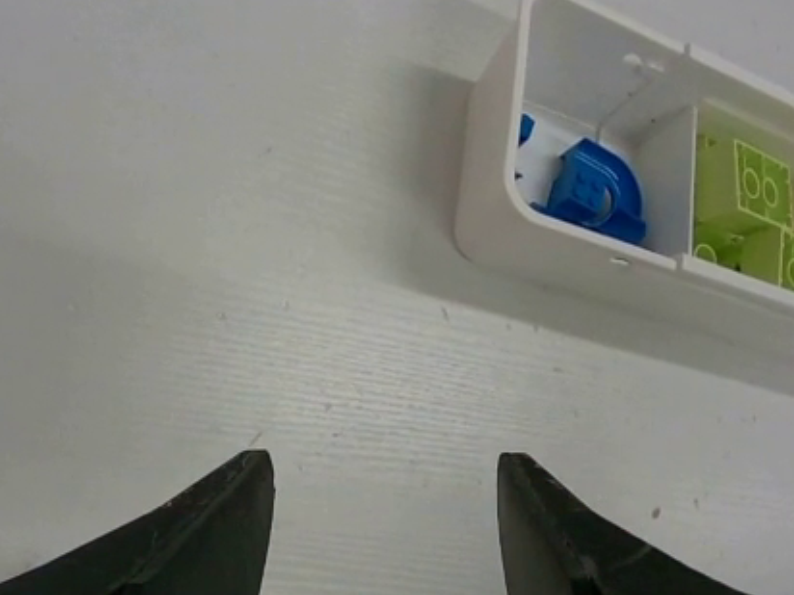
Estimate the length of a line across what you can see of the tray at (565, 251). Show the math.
Real size: about 10.5 cm
Opposite edges: (691, 323), (793, 97)
Apparent size = sqrt((793 - 691)^2 + (323 - 97)^2) = 248 px
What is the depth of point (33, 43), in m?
0.258
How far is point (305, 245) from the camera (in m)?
0.287
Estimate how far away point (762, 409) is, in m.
0.373
